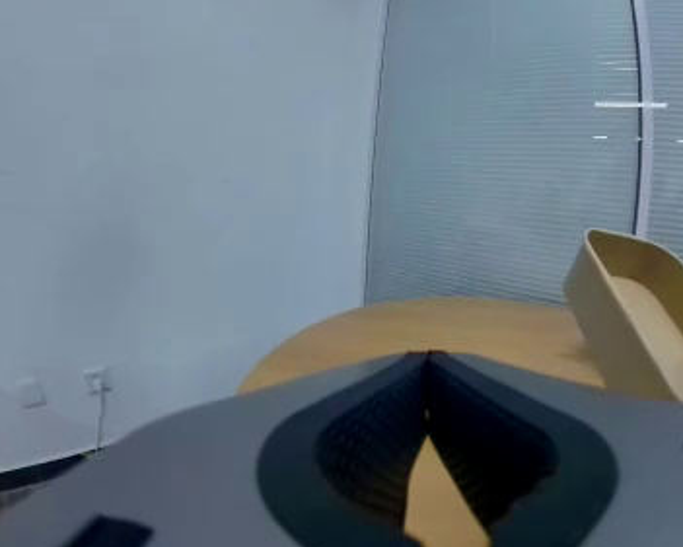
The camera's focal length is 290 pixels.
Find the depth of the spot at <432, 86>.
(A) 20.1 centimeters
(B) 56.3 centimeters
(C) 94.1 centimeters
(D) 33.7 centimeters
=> C
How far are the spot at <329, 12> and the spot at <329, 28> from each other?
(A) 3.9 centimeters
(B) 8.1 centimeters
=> B
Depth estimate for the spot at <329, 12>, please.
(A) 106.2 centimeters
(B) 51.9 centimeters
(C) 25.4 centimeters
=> A
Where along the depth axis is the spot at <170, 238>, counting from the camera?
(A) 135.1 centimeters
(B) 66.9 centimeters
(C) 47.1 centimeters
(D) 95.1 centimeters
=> D
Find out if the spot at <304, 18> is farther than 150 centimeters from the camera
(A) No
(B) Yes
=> A
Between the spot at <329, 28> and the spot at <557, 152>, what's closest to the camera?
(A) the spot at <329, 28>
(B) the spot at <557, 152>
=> B
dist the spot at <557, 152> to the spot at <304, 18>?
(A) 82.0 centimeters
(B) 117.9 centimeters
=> B
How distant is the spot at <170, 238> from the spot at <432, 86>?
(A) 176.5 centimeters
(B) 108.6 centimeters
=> B
